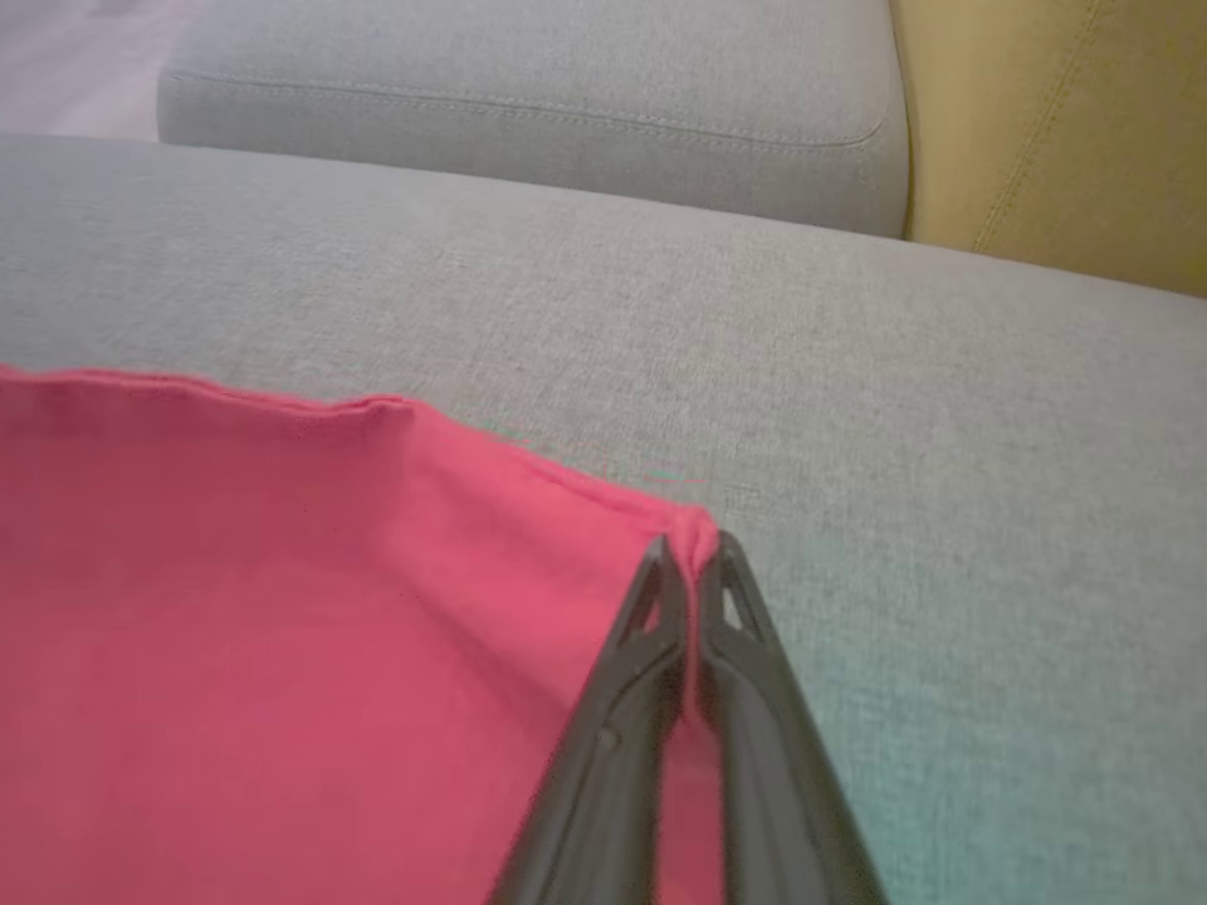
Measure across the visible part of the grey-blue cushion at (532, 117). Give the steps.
Real size ≈ 52.7 cm
Edge pixels: (160, 117), (904, 117)
Size in pixels = 904 − 160 = 744 px
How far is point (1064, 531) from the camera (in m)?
0.177
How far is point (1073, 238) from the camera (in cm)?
35.4
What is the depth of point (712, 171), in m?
0.403
